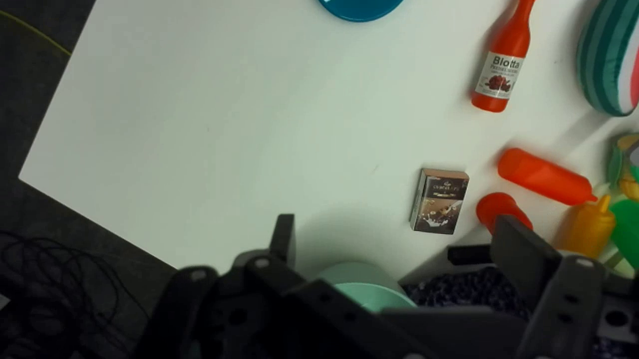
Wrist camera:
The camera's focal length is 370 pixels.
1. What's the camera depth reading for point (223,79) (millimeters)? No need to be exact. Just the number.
385
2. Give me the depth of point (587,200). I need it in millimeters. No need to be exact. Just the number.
390
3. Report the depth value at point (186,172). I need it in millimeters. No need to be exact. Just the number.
437
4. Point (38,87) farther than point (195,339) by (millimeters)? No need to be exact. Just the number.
1194
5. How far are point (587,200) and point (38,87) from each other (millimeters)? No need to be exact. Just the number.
1591
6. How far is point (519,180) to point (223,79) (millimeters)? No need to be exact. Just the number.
330
